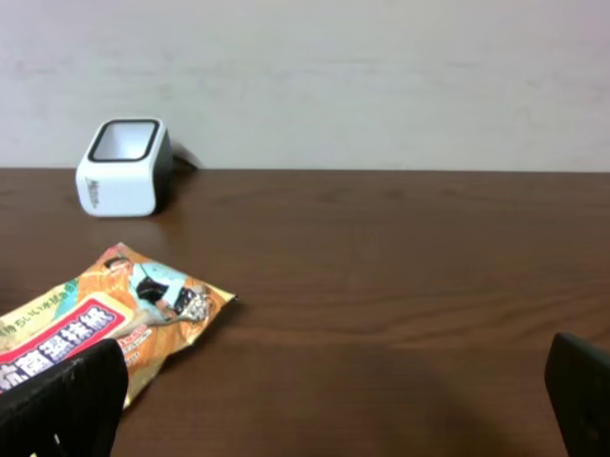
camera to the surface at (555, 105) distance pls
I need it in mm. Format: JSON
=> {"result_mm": 515}
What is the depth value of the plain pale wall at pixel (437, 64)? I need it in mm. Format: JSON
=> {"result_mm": 506}
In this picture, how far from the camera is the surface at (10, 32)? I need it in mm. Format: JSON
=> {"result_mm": 541}
